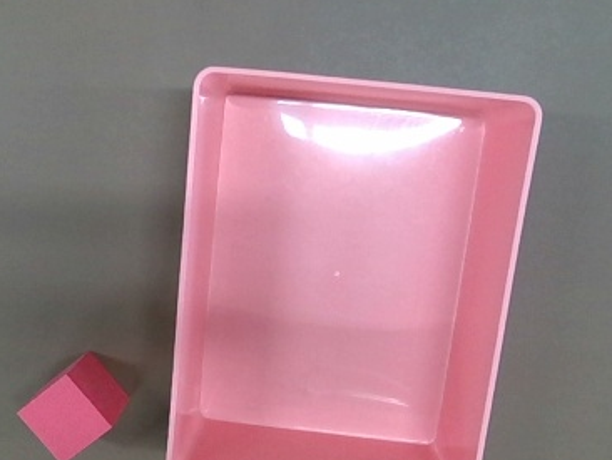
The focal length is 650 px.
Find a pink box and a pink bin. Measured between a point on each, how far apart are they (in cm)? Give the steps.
Pink box: pixel (77, 407), depth ≈ 54.6 cm
Pink bin: pixel (353, 211), depth ≈ 55.6 cm
Offset across the image ≈ 28.7 cm
Depth offset = 55.6 − 54.6 = 1.0 cm
Distance = √(offset across the image² + depth offset²) = √(28.7² + 1.0²) = 28.7 cm
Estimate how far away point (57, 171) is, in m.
0.574
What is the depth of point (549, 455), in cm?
58.5
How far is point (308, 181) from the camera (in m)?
0.554
